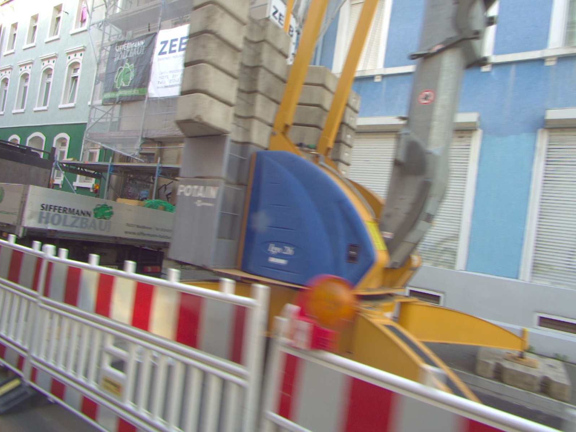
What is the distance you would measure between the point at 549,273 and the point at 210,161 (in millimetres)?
5823

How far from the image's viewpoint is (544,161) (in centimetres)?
607

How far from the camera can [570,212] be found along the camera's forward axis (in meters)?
5.79

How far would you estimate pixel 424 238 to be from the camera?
12.6 feet

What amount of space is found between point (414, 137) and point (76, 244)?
4.95m

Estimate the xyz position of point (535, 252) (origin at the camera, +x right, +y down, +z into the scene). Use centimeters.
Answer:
(429, 61, 597)

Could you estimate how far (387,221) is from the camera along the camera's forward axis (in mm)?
3572

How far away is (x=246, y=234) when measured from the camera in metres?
3.91

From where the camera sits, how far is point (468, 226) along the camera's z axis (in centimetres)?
661

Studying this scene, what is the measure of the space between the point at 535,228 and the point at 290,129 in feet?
15.5

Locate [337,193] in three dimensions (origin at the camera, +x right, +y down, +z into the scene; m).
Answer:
(0.47, -0.20, 3.40)

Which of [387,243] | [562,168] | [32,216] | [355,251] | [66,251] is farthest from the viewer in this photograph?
[562,168]

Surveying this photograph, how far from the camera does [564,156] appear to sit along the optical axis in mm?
5923

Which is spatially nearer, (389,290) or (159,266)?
(389,290)

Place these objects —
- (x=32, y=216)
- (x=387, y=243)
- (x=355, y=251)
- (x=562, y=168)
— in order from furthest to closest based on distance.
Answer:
1. (x=562, y=168)
2. (x=32, y=216)
3. (x=387, y=243)
4. (x=355, y=251)

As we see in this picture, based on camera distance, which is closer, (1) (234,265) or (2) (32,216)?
(1) (234,265)

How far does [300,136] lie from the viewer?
16.7ft

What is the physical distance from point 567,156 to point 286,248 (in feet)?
18.1

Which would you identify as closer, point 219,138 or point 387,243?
point 387,243

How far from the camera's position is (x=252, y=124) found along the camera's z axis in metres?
4.10

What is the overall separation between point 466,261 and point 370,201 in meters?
3.31

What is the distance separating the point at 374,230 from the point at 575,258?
14.8 feet

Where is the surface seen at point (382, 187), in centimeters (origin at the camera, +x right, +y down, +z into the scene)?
(203, -59, 759)
